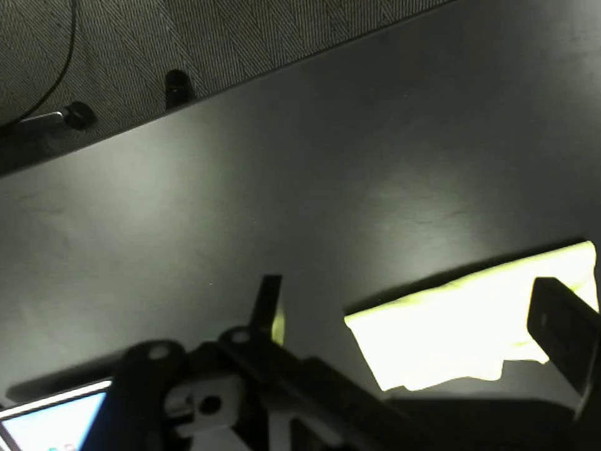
- pixel (510, 101) z-depth: 459mm.
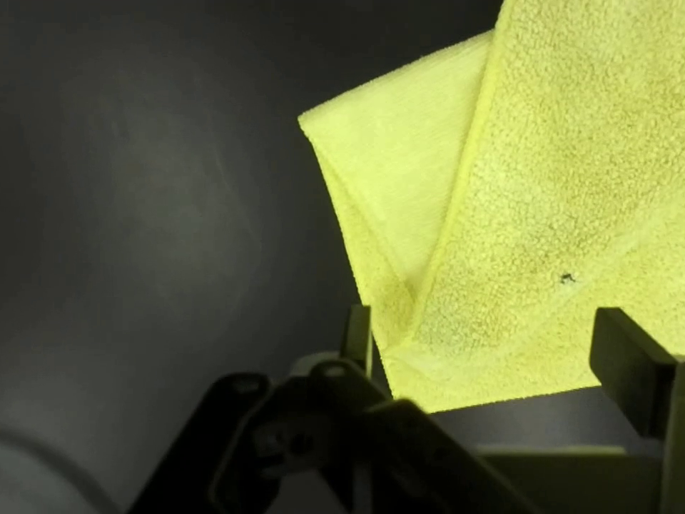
- pixel (97, 363) z-depth: 330mm.
